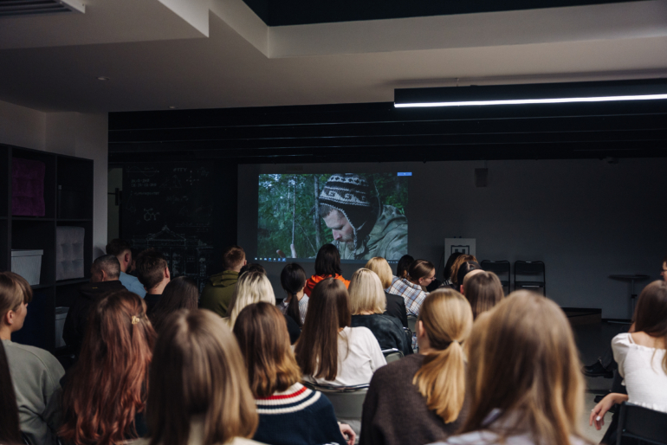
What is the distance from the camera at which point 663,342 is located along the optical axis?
7.72ft

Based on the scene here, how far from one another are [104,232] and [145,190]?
3667 millimetres

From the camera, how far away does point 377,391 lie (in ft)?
5.48

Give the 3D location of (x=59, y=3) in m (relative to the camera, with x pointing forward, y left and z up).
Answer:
(2.50, 1.33, 1.06)

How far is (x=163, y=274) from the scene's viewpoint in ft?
12.1

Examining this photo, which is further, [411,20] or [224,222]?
[224,222]

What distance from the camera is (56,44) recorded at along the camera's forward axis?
3.24 meters

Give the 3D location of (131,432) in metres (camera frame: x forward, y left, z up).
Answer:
(1.75, 0.68, -0.71)

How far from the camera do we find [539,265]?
973 centimetres

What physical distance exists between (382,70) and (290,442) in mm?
3233

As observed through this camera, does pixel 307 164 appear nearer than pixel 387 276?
No

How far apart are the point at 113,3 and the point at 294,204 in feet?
25.6

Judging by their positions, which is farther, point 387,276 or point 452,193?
point 452,193

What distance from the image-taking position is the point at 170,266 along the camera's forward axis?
30.0 feet

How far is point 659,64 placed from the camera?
13.1 ft

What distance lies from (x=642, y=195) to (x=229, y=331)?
10400mm

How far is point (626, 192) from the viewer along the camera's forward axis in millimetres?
9641

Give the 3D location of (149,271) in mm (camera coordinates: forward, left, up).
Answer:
(3613, 1288, -342)

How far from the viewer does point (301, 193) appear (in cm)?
1038

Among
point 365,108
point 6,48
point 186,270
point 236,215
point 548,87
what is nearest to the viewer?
point 6,48

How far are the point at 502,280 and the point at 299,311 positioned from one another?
280 inches

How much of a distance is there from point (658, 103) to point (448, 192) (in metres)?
4.86

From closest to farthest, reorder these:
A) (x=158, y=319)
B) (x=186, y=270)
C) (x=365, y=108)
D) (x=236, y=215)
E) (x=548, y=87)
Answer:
(x=158, y=319) < (x=548, y=87) < (x=365, y=108) < (x=186, y=270) < (x=236, y=215)
